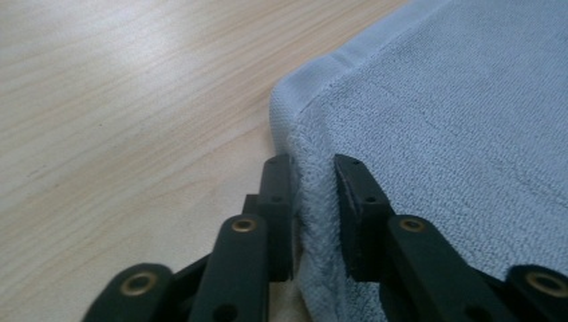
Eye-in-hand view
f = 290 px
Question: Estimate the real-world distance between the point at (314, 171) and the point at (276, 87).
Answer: 5.4 centimeters

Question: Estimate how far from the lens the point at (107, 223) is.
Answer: 10.5 centimeters

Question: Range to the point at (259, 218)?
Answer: 7.0 centimeters

